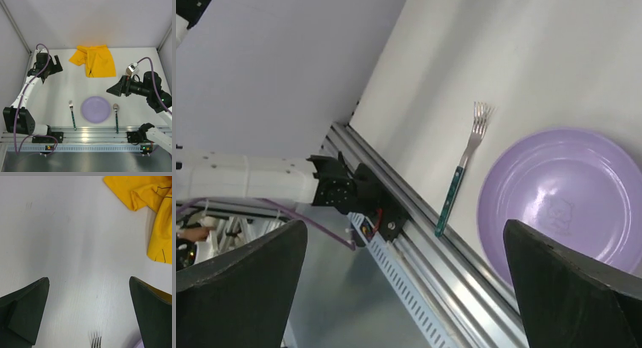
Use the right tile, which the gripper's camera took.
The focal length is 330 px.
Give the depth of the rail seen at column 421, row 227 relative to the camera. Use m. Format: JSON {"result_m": 0.552}
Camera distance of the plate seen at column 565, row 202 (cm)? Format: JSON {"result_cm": 38.4}
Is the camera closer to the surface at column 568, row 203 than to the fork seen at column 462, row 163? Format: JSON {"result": true}
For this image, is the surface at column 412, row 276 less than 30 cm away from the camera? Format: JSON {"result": false}
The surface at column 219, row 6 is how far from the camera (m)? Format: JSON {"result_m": 0.633}
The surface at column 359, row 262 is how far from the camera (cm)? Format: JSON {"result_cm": 66.5}
